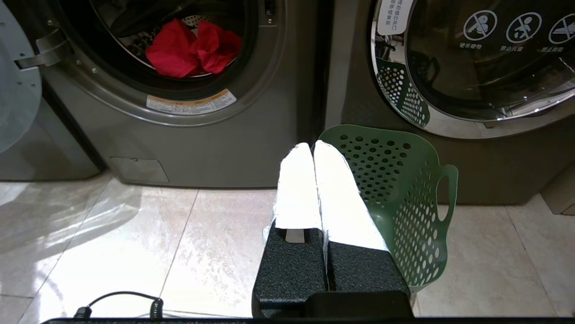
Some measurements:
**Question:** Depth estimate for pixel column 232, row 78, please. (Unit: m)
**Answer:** approximately 0.725 m

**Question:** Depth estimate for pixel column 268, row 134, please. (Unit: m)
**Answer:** approximately 0.807 m

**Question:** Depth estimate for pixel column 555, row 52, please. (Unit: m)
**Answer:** approximately 0.551 m

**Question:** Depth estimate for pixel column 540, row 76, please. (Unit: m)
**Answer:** approximately 0.590 m

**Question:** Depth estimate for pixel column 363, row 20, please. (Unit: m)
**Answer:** approximately 0.545 m

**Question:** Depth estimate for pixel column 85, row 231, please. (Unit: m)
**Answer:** approximately 0.911 m

